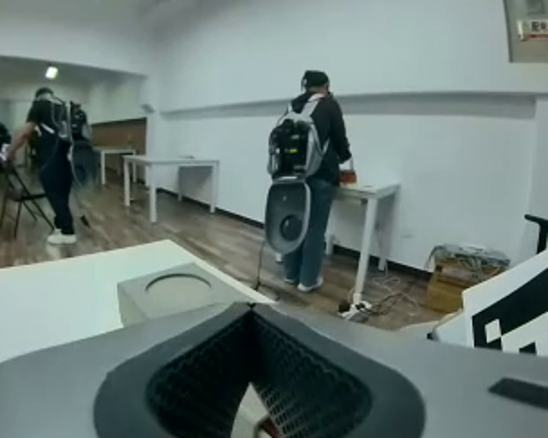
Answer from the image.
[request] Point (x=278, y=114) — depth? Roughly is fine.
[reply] 2.7 m, roughly.
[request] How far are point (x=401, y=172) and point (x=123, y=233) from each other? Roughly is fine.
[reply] Somewhere around 2.7 m.
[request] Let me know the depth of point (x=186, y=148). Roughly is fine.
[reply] Depth: 3.8 m.
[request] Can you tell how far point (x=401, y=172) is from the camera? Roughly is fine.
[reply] 2.1 m.
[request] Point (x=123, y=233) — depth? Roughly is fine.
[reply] It's 2.6 m away.
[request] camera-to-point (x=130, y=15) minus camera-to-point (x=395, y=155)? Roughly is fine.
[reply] 1.2 m farther.
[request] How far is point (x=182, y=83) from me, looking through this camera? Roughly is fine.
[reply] I'd say 3.5 m.
